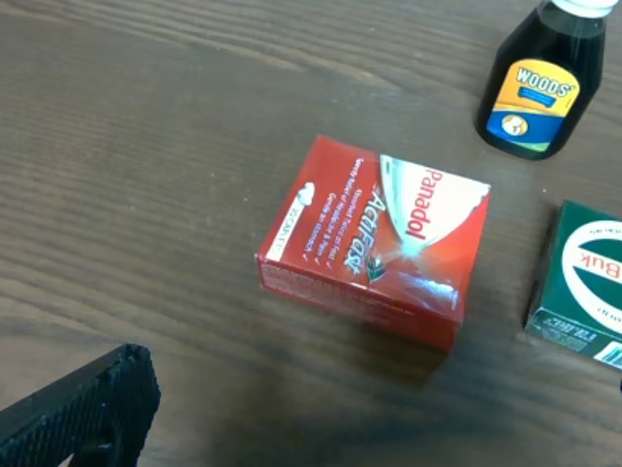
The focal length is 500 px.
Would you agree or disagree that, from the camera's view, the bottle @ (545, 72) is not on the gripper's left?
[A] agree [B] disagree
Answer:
[A]
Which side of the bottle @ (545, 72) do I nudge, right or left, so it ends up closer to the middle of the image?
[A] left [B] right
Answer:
[B]
